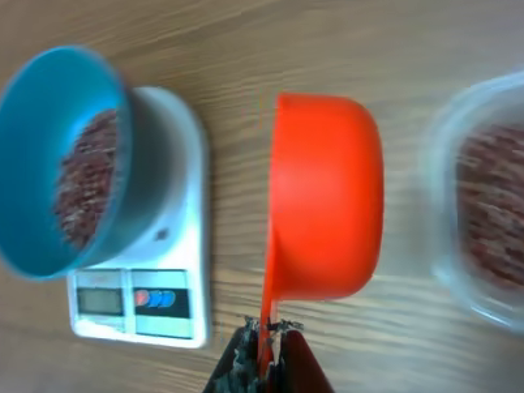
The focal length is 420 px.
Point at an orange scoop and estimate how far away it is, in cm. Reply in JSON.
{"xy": [327, 166], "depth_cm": 10.1}
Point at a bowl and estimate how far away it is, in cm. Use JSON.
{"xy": [67, 86], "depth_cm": 34.3}
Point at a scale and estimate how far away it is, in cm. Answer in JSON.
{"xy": [140, 302], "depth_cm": 35.6}
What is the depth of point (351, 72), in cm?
30.9
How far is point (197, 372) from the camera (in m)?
0.344
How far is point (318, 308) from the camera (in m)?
0.301
